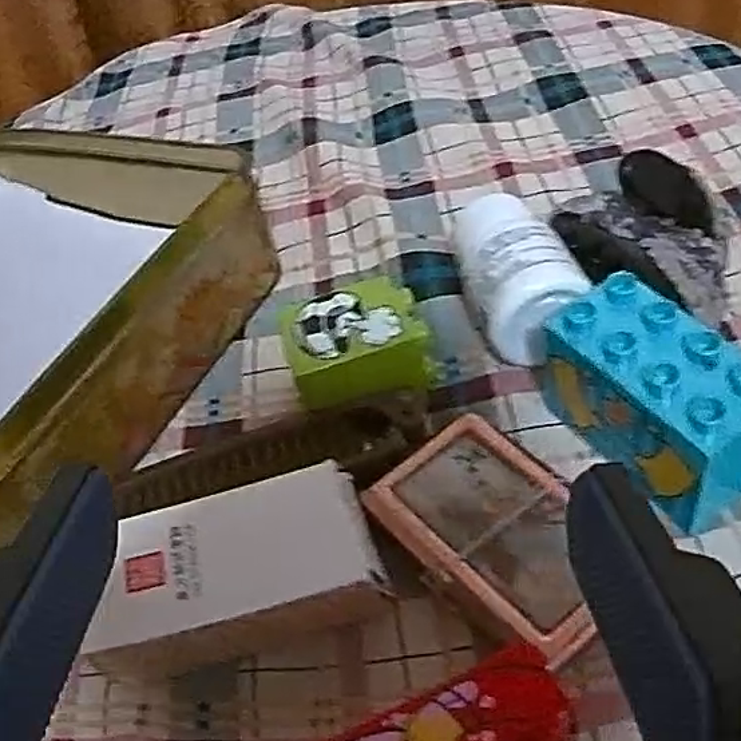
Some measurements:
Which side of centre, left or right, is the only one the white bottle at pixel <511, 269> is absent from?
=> left
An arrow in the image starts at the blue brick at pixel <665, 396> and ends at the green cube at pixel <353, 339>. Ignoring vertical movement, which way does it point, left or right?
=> left
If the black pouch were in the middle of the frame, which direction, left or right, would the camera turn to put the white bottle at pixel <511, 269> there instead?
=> left
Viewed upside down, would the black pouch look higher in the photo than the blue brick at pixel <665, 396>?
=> no
